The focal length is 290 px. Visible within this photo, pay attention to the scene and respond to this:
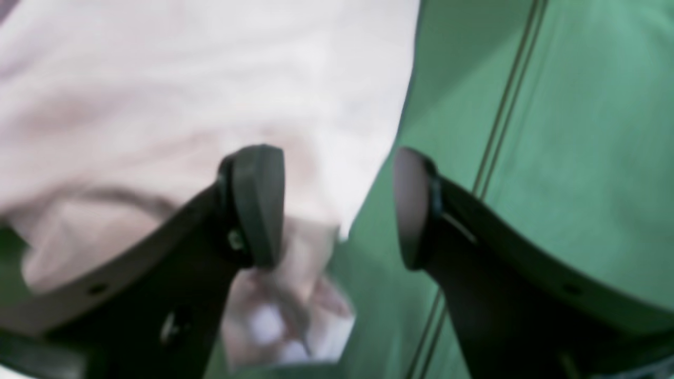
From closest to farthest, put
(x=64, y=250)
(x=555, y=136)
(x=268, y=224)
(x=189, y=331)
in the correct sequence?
1. (x=189, y=331)
2. (x=268, y=224)
3. (x=64, y=250)
4. (x=555, y=136)

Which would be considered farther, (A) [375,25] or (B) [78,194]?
(A) [375,25]

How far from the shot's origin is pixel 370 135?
176 millimetres

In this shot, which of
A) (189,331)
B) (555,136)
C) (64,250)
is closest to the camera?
(189,331)

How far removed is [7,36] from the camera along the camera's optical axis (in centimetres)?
18.3

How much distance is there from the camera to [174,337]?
0.07 meters

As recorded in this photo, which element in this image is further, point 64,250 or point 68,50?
point 68,50

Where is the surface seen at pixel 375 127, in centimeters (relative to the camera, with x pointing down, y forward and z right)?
(-3.8, 17.7, 2.3)

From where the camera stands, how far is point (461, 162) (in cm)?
18.0

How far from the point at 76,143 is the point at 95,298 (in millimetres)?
173

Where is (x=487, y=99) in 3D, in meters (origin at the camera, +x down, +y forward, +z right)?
(-0.058, 0.184, 0.096)

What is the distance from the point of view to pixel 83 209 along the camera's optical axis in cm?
15.3

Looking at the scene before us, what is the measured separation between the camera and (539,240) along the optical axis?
0.573ft

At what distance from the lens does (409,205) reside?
0.10 m

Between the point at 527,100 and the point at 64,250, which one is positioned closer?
the point at 64,250

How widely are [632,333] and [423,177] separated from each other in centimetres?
5.5

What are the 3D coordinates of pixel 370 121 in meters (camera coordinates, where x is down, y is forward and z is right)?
(-0.042, 0.177, 0.020)

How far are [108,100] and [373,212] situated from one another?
17.7cm

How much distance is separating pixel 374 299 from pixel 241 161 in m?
0.12

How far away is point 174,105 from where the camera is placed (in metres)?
0.18

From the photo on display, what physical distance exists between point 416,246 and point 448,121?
0.392 ft

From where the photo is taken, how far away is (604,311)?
46 mm

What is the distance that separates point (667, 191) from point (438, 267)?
0.20 m
